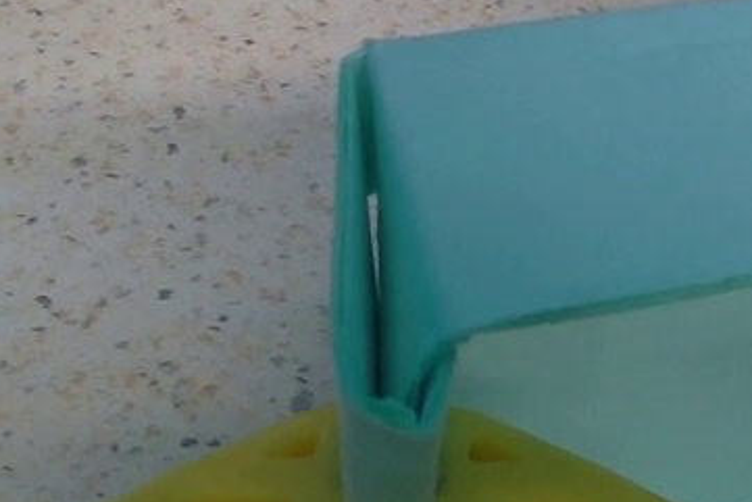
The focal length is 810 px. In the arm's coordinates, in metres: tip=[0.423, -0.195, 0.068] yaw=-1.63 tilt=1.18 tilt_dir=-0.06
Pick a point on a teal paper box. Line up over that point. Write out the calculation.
Teal paper box: at (696, 161)
Going straight down, the gripper lands at: (394, 457)
Offset right in the image ≈ 0.021 m
Offset up in the image ≈ 0.004 m
Image right, in the arm's axes = (cos(yaw), sin(yaw)) = (cos(-1.63), sin(-1.63)) = (-0.059, -0.998)
Image up, in the arm's axes = (-sin(yaw), cos(yaw)) = (0.998, -0.059)
Move = offset right × image right + offset up × image up = 0.021 × (-0.059, -0.998) + 0.004 × (0.998, -0.059) = (0.003, -0.021) m
Target = tip + move = (0.423, -0.195) + (0.003, -0.021) = (0.426, -0.216) m
Distance to move = √(0.003² + (-0.021)²) = 0.021 m
Lined up to begin with (within 0.02 m)? 0.021 ≥ 0.02, so no
